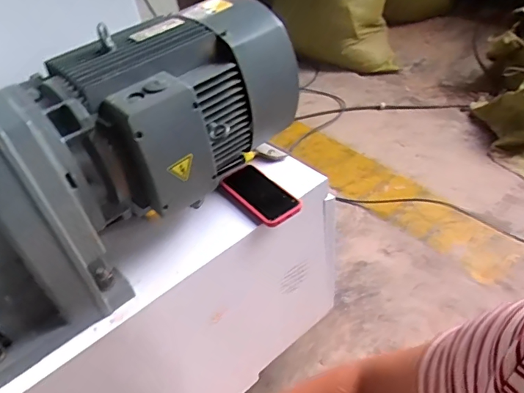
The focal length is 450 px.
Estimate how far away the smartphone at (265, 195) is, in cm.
85.4
